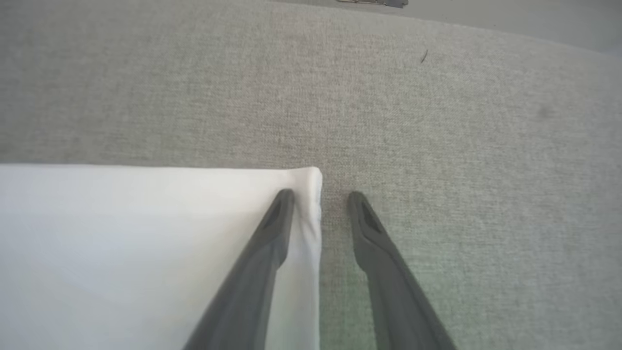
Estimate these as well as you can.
Looking at this photo, what's the depth of the spot at 169,308? [meters] No need to be exact. Just the number. 0.09
Tell me how far into the scene the spot at 374,208 sits, measured from the camera. [meters] No need to be exact. Just the number. 0.10
how far is the spot at 169,308 from the spot at 521,79 in real life
[meters] No need to be exact. Just the number. 0.20
is the camera less than 0.2 meters away from the spot at 413,179
True or false? True
The spot at 374,208 is how far from the spot at 413,179? [meters] No need to be exact. Just the number. 0.02
Camera distance of the spot at 420,61? [meters] No need to be exact. Just the number. 0.12
Answer this for the image: the spot at 556,324 closer to the camera than the spot at 521,79? True or false? True
The spot at 554,66 is how far from the camera? [meters] No need to be exact. Just the number. 0.13
